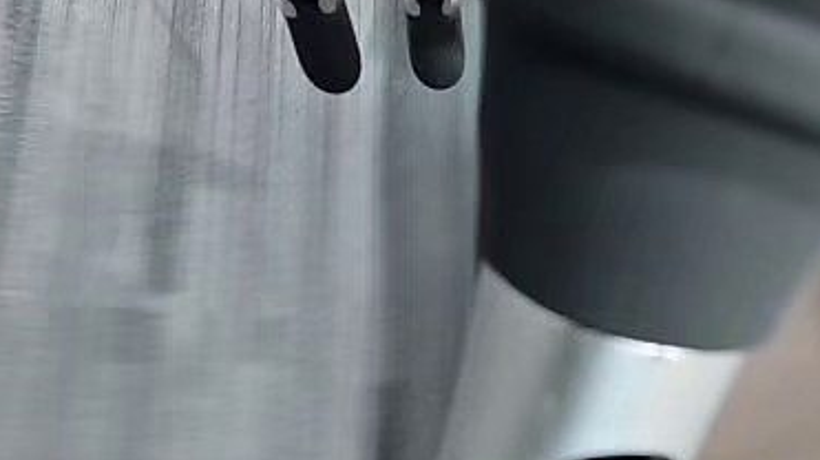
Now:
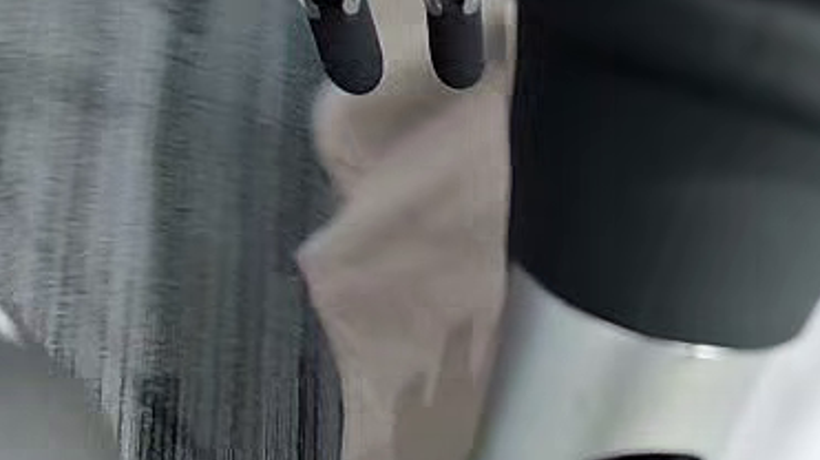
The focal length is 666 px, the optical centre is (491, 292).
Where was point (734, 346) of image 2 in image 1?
on the gripper
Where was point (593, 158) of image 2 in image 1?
on the gripper
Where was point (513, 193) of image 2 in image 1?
on the gripper
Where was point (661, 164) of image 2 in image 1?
on the gripper
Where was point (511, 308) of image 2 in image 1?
on the gripper
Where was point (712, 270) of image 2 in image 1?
on the gripper
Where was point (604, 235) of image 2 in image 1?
on the gripper
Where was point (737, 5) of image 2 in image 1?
on the gripper
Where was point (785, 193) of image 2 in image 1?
on the gripper
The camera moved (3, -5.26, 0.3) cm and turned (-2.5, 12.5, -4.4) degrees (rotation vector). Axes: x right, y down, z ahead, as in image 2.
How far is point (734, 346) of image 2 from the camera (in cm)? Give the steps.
Same point in image 1: it moves with the camera, so can't triangulate
Depth ~ 6.9 cm
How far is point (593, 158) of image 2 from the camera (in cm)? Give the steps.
Same point in image 1: it moves with the camera, so can't triangulate
Depth ~ 6.3 cm
